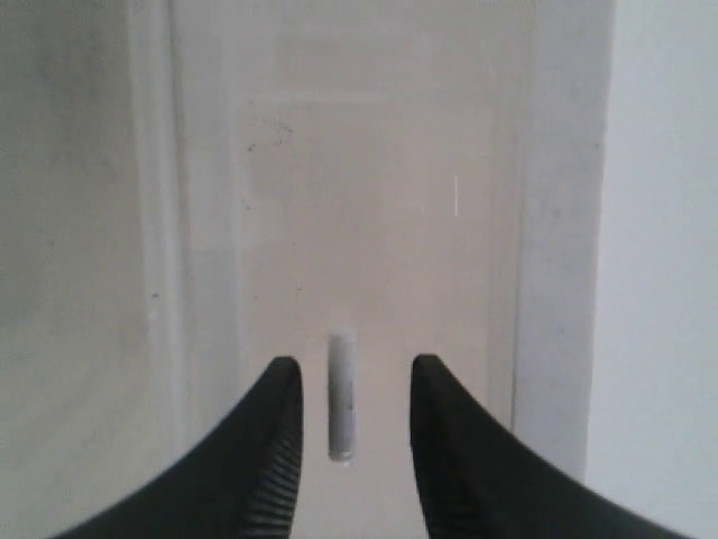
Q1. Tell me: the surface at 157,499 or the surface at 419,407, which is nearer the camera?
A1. surface at 157,499

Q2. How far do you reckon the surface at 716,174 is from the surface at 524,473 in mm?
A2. 139

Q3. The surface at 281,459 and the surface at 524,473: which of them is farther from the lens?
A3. surface at 281,459

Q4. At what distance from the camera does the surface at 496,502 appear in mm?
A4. 66

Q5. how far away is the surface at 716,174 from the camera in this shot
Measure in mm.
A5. 169

